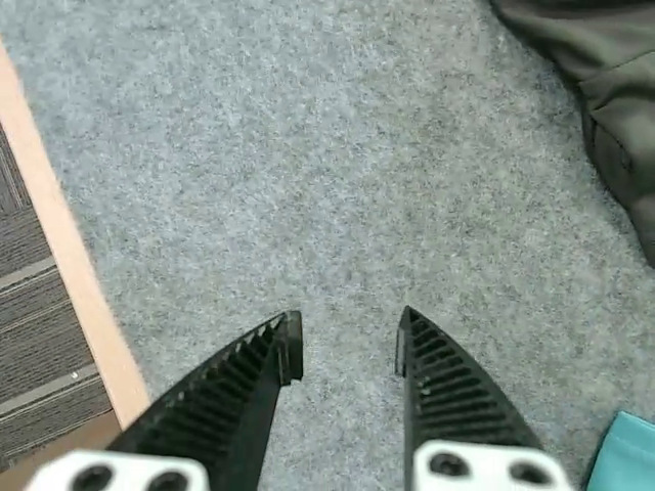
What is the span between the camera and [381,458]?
0.206m

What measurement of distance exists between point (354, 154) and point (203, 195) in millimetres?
72

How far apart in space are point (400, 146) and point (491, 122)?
0.041m

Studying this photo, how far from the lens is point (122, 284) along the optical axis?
0.214m

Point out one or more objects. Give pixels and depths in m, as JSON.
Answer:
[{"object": "dark shirt", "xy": [604, 83], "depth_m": 0.182}]

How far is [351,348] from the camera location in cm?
20.8

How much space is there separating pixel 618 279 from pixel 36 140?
0.270 m

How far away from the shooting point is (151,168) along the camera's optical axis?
0.215 m

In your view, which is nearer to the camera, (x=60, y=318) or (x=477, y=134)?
(x=477, y=134)

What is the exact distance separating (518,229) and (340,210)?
3.11 inches

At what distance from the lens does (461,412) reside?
90 millimetres

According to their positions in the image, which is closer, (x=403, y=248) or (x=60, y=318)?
(x=403, y=248)

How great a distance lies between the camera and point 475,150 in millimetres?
208

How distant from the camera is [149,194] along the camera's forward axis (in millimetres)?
214

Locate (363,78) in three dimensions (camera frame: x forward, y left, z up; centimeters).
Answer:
(21.1, -2.1, 7.4)

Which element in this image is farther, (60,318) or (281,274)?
(60,318)

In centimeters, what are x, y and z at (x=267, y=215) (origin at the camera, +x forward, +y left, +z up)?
(21.2, 2.2, 1.2)

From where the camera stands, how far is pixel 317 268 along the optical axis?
210 mm
